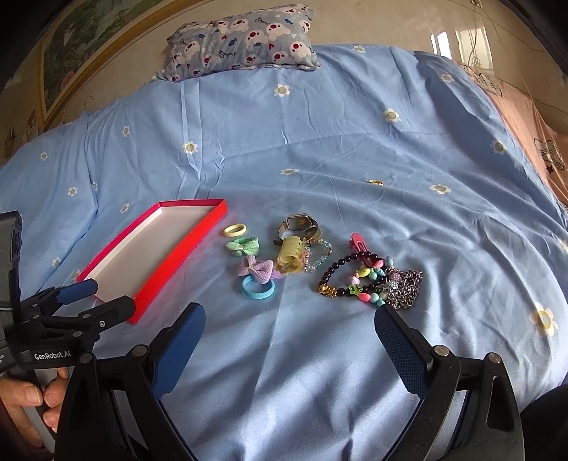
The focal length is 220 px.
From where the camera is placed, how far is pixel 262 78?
1.722ft

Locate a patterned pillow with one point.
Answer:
(241,39)

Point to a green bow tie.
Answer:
[244,245]

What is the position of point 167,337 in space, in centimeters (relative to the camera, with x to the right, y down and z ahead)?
(-5.0, 3.9, 7.4)

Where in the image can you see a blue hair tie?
(258, 289)

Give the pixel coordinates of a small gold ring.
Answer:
(375, 182)

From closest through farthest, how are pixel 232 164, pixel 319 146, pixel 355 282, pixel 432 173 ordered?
pixel 355 282 → pixel 432 173 → pixel 319 146 → pixel 232 164

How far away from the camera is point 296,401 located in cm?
12.2

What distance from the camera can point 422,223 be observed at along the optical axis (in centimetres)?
25.7

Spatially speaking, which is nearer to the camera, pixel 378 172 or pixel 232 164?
pixel 378 172

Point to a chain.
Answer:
(406, 288)

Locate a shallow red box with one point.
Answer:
[199,234]

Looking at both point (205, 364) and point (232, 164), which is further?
point (232, 164)

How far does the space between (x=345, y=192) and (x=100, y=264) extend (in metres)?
0.496

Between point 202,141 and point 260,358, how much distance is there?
62.2 centimetres

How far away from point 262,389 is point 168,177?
25.80 inches

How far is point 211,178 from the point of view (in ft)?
1.879

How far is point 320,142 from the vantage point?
1.722 feet

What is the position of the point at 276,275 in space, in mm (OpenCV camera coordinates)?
(-13, 36, 248)

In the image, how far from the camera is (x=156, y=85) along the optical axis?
51.5 centimetres

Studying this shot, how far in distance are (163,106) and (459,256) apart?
0.831 metres

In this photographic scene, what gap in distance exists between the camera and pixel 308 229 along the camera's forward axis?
1.020 feet

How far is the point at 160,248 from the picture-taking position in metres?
0.348
